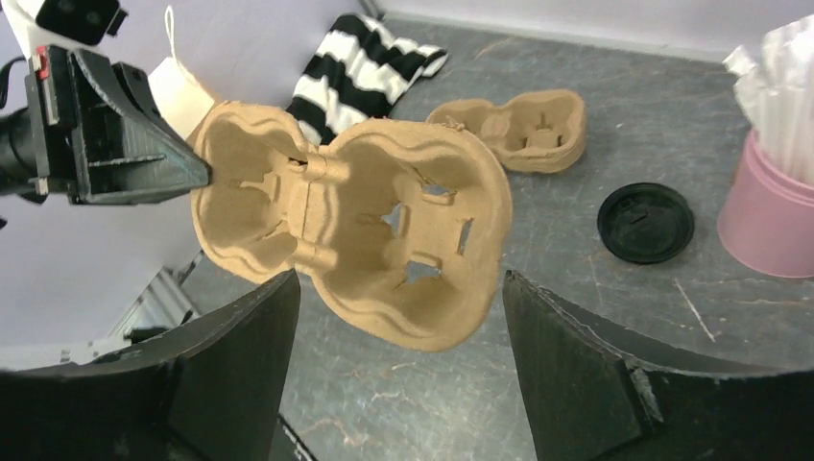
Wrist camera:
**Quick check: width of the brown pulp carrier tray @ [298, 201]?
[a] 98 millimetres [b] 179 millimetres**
[a] 98 millimetres

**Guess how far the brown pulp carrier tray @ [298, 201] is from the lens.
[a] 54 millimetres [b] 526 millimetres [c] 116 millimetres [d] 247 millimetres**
[d] 247 millimetres

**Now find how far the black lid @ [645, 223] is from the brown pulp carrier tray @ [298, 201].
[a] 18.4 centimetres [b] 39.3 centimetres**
[b] 39.3 centimetres

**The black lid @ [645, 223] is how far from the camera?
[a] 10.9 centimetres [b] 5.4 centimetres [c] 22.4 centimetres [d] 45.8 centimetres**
[d] 45.8 centimetres

